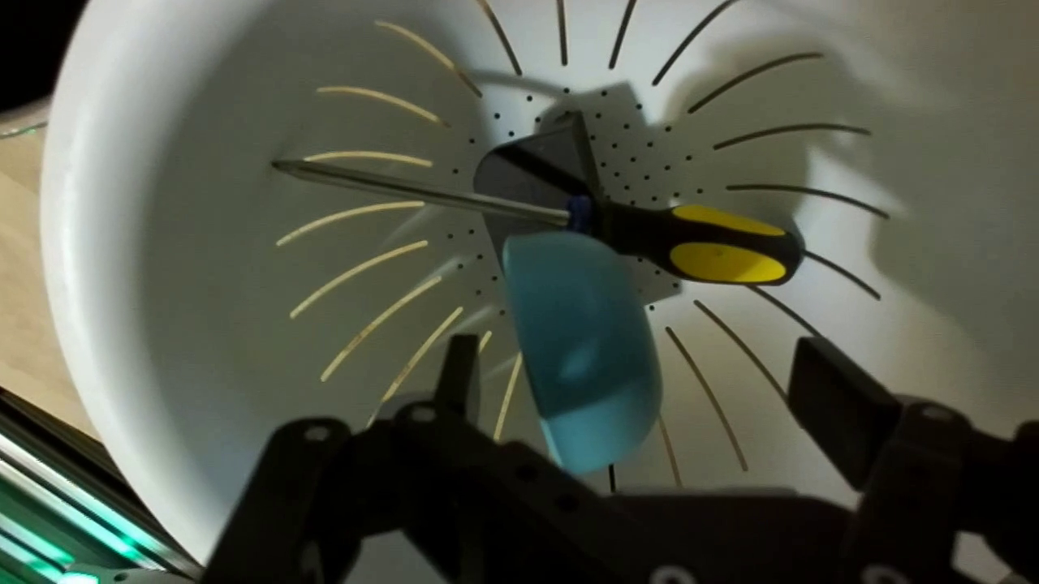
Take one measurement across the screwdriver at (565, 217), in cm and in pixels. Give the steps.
Actual size ~ 18.8 cm
Edges: (280, 160), (800, 264)
Size in pixels = sqrt((800 - 280)**2 + (264 - 160)**2) = 530 px
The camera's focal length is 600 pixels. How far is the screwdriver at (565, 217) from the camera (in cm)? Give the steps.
Depth = focal length * actual size / size in pixels = 600 * 18.8 / 530 = 21.3 cm
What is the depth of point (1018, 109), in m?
0.141
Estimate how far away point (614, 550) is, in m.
0.073
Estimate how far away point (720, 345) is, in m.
0.268
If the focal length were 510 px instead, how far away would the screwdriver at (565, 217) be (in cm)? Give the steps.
Depth = focal length * actual size / size in pixels = 510 * 18.8 / 530 = 18.1 cm
